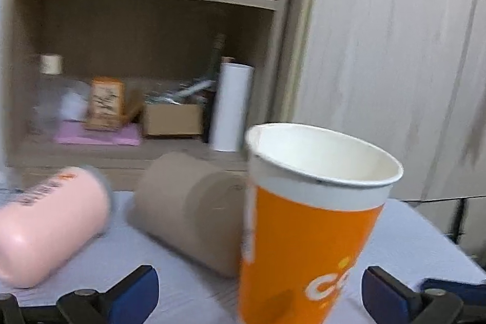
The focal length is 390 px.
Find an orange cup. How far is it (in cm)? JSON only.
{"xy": [302, 255], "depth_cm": 19.6}
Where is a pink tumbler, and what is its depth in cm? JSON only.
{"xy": [45, 232], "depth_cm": 23.8}
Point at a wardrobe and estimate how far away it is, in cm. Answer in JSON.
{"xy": [430, 70], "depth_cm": 70.1}
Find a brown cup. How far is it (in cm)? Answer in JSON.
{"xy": [190, 219], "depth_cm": 28.3}
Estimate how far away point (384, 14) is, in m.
0.62
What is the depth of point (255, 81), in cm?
72.3
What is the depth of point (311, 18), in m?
0.59
